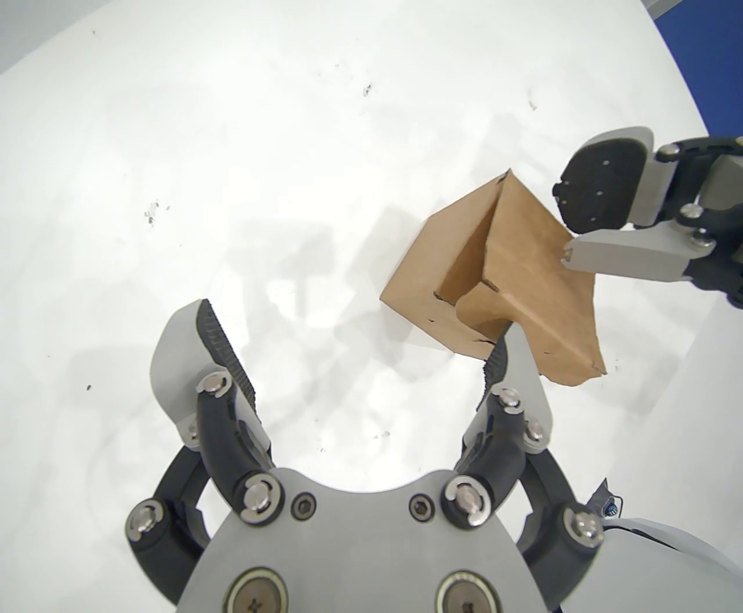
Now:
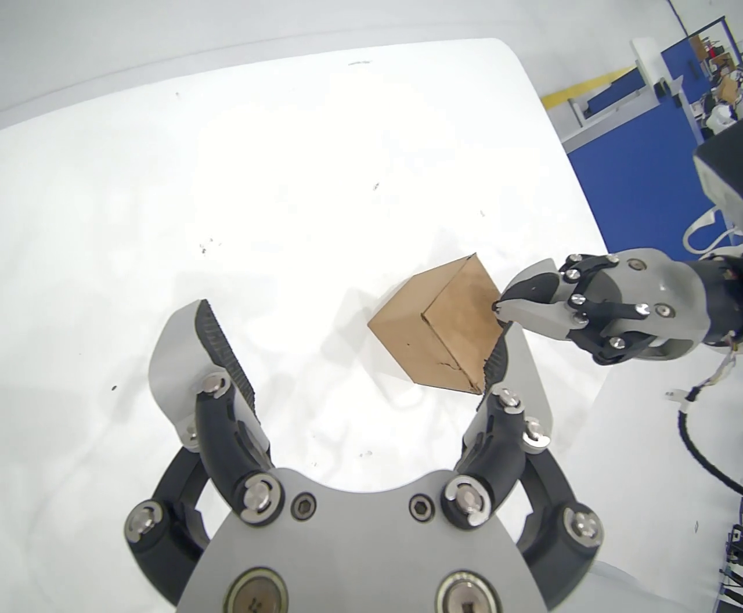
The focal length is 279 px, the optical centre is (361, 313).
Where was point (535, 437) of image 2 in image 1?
on the gripper
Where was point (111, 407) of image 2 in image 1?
[90, 406]
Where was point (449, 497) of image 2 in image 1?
on the gripper
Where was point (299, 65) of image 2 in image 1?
out of view
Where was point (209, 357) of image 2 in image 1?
on the gripper
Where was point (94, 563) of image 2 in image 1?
[109, 551]
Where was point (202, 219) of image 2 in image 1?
[142, 180]
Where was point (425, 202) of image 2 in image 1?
[443, 102]
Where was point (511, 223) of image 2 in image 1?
[577, 116]
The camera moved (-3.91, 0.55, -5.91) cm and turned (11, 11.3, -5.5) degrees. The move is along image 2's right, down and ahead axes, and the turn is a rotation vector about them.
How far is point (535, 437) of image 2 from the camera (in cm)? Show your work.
In image 1: it moves with the camera, so can't triangulate
Depth ≈ 7.7 cm
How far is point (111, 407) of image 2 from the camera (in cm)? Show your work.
In image 1: (90, 406)
Lens distortion: too large to triangulate
Depth ≈ 17.3 cm
